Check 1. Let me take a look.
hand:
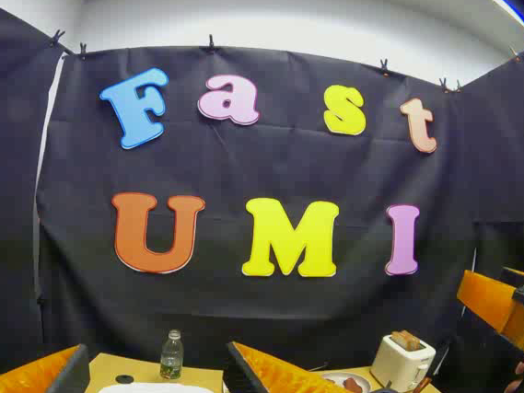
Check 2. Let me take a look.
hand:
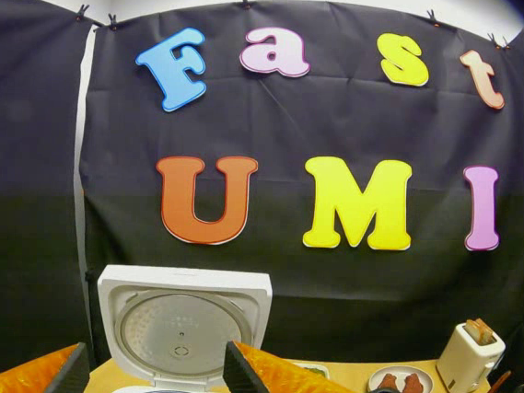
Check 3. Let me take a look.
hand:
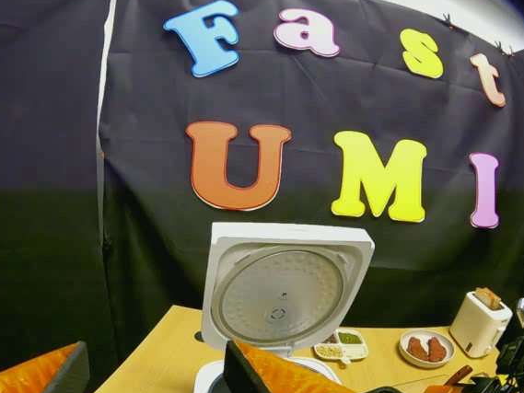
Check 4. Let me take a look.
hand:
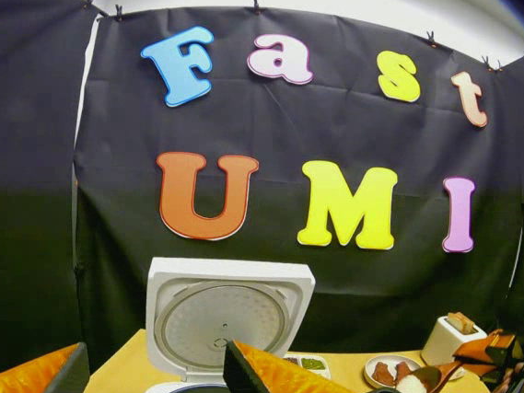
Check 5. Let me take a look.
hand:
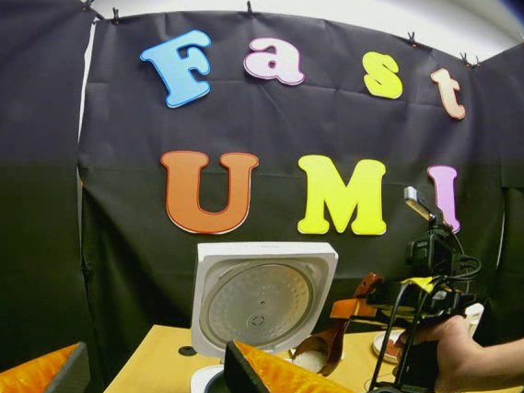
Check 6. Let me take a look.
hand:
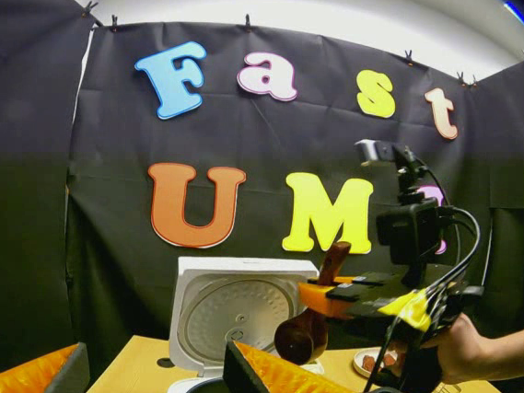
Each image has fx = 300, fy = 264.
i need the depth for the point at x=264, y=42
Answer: Approximately 0.994 meters.
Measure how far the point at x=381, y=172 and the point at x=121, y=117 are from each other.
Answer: About 0.946 meters, straight-line.
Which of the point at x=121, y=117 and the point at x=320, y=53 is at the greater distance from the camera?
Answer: The point at x=320, y=53.
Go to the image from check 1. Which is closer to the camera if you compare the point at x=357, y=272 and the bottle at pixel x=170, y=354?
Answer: the bottle at pixel x=170, y=354
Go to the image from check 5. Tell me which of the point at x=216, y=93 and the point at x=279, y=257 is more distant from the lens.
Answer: the point at x=216, y=93
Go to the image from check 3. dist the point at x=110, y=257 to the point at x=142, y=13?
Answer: That's roughly 1.002 meters.
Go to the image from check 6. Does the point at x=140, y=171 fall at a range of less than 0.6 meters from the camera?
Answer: no
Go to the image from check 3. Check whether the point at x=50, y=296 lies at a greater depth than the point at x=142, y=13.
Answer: no
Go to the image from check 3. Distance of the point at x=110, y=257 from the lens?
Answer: That's 0.836 meters.
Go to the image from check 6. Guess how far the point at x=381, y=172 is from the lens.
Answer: It's about 1.047 meters away.
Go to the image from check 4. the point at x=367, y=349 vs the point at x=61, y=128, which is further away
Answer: The point at x=367, y=349 is deeper.
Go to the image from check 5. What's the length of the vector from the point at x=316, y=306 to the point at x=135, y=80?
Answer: Close to 0.938 meters.
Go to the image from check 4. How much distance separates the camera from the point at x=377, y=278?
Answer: About 0.896 meters.
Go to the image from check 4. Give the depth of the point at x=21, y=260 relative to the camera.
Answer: It's roughly 0.590 meters from the lens.
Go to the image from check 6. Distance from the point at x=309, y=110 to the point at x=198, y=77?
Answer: They're about 0.405 meters apart.
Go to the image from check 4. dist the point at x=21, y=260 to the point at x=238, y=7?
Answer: About 1.212 meters apart.
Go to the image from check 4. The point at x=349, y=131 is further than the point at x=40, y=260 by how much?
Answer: Around 0.253 meters deeper.
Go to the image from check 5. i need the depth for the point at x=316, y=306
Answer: Roughly 0.456 meters.
